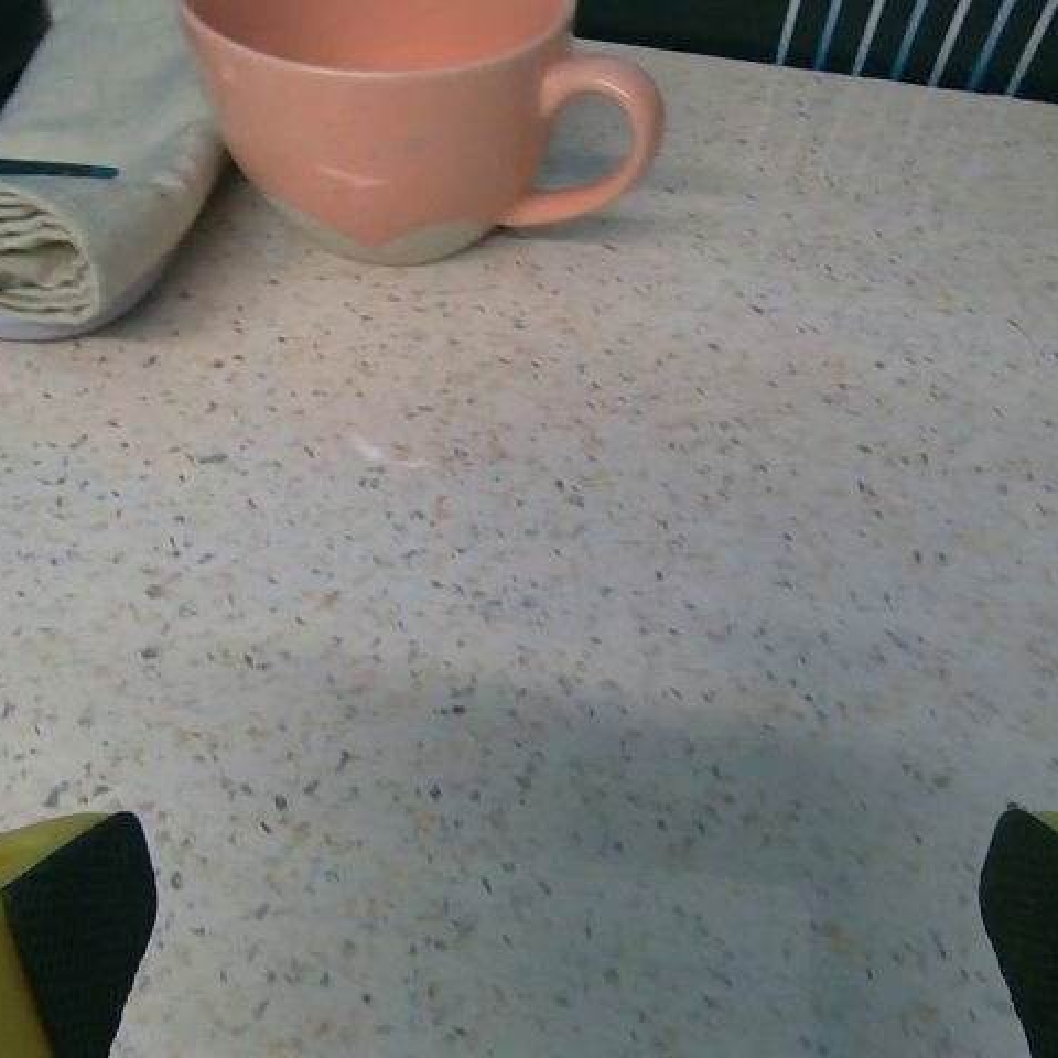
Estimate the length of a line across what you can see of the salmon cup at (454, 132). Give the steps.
True span ~ 12.8 cm
Endpoints: (223, 132), (660, 132)
Span in the image = 660 - 223 = 437 px
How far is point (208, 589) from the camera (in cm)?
21.5
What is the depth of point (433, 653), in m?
0.208
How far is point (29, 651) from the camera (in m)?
0.202
